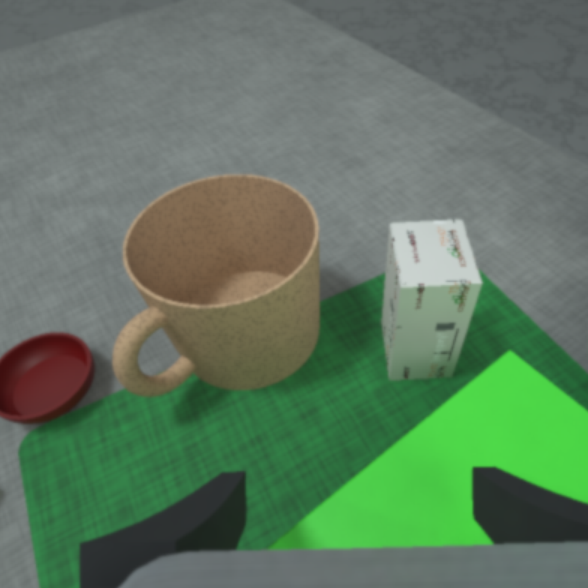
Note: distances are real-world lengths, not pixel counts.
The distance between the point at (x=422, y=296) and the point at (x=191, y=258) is 13.8 cm.
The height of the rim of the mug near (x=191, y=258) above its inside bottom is 6.5 cm.
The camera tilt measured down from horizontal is 48 deg.
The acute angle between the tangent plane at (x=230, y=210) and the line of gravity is 3 deg.
